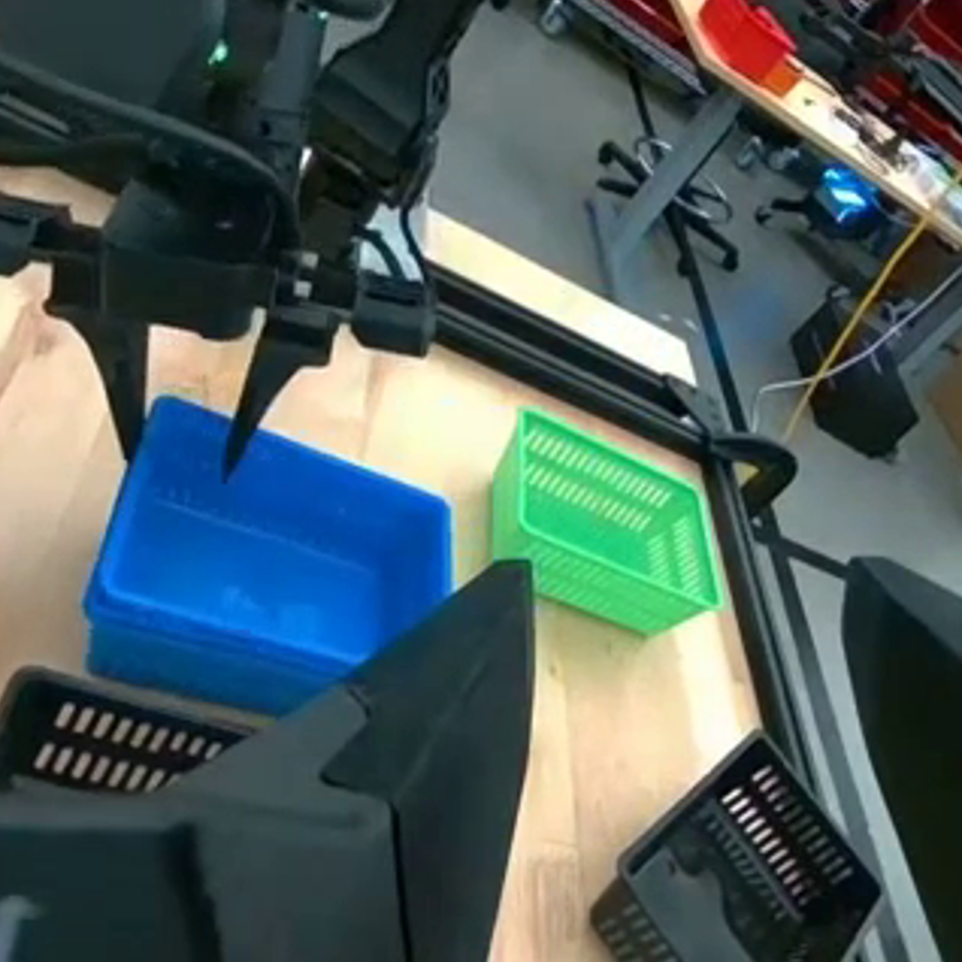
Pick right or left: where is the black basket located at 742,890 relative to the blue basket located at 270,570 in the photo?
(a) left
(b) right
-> b
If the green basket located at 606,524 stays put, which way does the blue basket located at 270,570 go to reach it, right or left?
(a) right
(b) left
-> a
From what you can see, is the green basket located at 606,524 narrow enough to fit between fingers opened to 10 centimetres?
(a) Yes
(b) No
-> b
